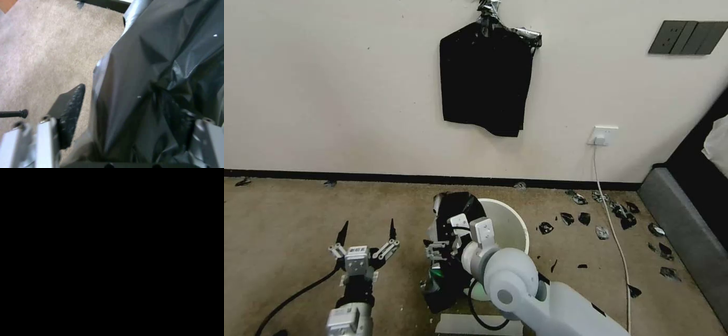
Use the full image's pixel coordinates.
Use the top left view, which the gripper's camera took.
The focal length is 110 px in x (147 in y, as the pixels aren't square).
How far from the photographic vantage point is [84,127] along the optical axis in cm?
47.7

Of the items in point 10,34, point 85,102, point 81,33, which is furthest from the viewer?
point 10,34

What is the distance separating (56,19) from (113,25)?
489 mm

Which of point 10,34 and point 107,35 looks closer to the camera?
point 107,35

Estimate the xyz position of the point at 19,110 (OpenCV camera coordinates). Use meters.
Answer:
(-0.500, 0.109, 0.619)

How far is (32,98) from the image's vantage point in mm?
658

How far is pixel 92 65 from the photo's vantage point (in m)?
0.603

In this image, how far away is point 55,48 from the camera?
74.4cm

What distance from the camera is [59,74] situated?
657 mm

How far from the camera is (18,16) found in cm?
104.6

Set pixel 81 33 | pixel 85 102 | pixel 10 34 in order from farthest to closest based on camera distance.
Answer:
1. pixel 10 34
2. pixel 81 33
3. pixel 85 102

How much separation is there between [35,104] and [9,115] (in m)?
0.123

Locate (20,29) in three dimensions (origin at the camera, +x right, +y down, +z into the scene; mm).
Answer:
(-773, -347, 958)

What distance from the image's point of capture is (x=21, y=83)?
0.726m

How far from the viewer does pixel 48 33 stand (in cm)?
82.3

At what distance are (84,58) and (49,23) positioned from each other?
0.455 metres

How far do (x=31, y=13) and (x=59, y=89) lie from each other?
75.0 centimetres

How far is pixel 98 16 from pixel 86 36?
4.81 inches

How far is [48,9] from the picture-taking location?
0.931 m

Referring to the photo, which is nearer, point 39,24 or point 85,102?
point 85,102

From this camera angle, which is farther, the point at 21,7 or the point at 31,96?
the point at 21,7

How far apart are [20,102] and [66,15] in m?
0.530

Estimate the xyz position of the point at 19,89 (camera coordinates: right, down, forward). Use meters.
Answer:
(-0.579, 0.024, 0.714)
